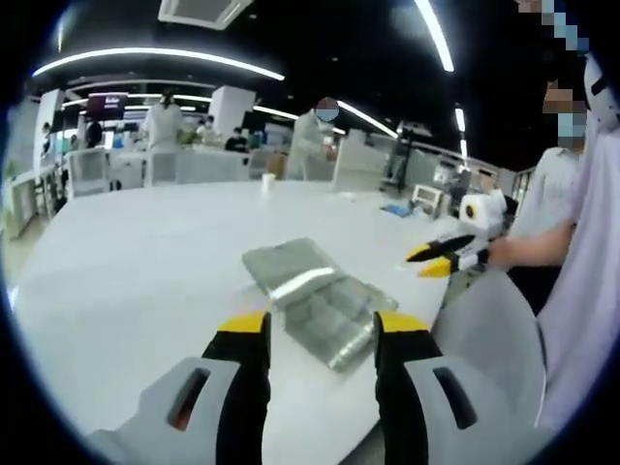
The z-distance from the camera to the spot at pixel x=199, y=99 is 4.32 m.
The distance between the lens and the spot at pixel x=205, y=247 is 0.45 m.
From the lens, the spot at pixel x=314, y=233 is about 0.66 m away.
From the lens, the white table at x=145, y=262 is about 0.33 m away.
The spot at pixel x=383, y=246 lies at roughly 0.66 m from the camera.
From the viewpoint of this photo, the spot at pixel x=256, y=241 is 0.53 m away.
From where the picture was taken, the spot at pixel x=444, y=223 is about 1.25 m away.
